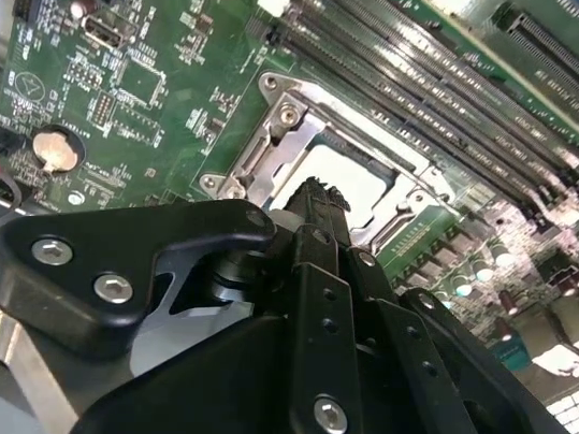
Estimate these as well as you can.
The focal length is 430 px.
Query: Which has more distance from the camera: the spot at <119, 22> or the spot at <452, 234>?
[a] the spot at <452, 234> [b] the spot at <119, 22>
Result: a
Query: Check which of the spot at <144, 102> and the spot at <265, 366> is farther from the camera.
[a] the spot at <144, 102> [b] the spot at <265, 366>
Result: a
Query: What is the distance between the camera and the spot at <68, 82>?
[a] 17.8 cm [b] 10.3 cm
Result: a
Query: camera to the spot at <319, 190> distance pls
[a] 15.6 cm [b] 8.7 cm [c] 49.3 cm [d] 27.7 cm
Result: a
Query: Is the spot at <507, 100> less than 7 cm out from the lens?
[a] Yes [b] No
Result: b
